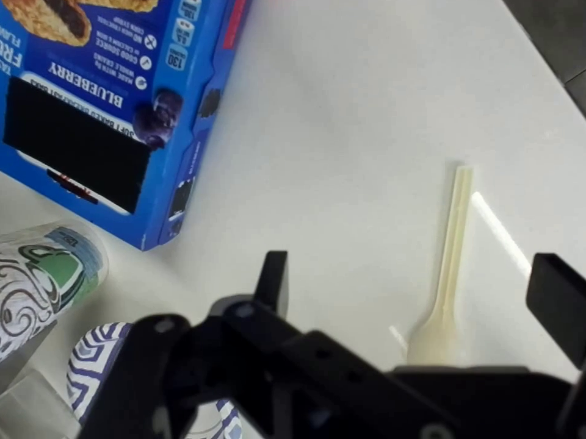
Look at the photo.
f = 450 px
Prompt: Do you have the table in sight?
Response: yes

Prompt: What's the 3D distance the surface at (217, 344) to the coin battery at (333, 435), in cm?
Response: not found

